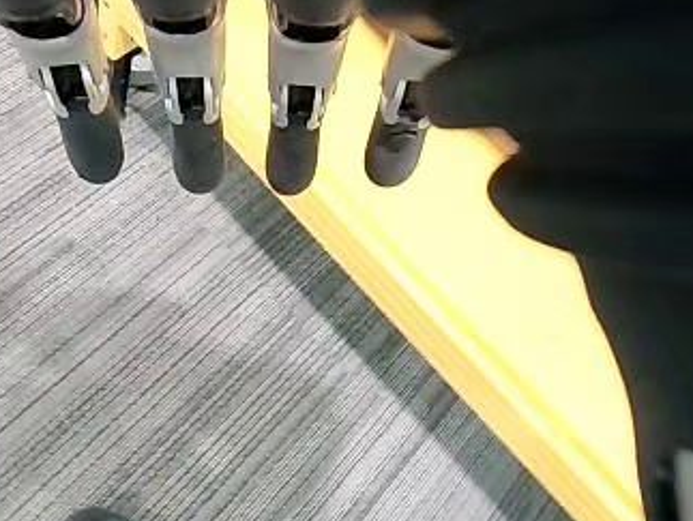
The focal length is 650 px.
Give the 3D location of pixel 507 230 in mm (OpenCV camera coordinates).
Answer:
(119, -21, 507)

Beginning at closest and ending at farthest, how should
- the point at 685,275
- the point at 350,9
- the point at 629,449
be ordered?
the point at 685,275 < the point at 350,9 < the point at 629,449

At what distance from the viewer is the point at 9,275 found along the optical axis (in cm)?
53.9

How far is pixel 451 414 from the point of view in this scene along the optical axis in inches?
25.71

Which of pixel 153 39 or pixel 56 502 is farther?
pixel 56 502

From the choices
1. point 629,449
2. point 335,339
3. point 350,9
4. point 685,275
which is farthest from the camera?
point 335,339

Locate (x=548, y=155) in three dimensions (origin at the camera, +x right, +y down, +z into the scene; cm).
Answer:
(2.0, -1.1, 7.0)

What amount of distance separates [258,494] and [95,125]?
1.566 ft

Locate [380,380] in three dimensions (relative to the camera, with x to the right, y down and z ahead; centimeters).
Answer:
(3.3, 11.9, 63.7)

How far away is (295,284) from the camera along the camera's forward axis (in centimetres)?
63.8

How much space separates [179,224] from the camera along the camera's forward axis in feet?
2.011

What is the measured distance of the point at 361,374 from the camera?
63.2 centimetres

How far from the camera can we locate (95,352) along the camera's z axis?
1.782 feet

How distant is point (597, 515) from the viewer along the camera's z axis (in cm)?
50.2

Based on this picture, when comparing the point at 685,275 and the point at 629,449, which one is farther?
the point at 629,449

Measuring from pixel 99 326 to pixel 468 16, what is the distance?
1.784 feet

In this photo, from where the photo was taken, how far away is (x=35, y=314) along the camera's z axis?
0.535 meters

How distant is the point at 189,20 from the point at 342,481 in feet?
1.754

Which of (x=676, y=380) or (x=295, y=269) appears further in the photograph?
(x=295, y=269)

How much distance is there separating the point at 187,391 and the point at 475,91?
1.749 feet

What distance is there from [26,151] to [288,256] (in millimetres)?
269

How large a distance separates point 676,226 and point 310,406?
0.560 m

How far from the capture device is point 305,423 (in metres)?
0.594
